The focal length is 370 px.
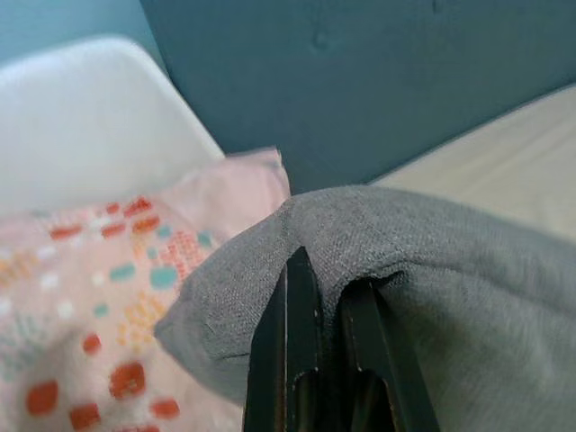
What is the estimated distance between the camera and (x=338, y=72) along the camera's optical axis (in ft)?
1.996

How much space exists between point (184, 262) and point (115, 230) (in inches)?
4.45

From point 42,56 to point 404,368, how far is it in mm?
594

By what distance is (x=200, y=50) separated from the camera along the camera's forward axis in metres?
0.500

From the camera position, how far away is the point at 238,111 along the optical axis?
56.9 cm

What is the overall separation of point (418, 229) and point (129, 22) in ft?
1.852

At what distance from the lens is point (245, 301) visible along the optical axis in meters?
0.117

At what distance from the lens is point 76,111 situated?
1.650ft

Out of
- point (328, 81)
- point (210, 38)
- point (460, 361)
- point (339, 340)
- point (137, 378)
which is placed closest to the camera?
point (339, 340)

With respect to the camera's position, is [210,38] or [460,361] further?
[210,38]

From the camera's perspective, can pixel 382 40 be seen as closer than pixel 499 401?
No

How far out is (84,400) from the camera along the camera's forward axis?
0.340 m

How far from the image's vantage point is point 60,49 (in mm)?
493

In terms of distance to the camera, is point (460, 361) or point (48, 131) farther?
point (48, 131)

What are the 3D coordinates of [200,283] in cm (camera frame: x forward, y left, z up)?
(13.6, 3.3, -2.7)

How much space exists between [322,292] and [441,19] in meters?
0.719

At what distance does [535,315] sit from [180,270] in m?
0.350

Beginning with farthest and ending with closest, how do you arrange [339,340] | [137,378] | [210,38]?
[210,38] > [137,378] > [339,340]

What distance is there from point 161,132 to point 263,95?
16.6 centimetres

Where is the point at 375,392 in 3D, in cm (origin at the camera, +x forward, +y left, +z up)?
(6.5, -1.6, -3.3)

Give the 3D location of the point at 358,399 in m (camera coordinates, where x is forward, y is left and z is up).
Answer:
(0.067, -0.013, -0.035)

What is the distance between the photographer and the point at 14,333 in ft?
1.205

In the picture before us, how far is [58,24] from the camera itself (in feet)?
1.592
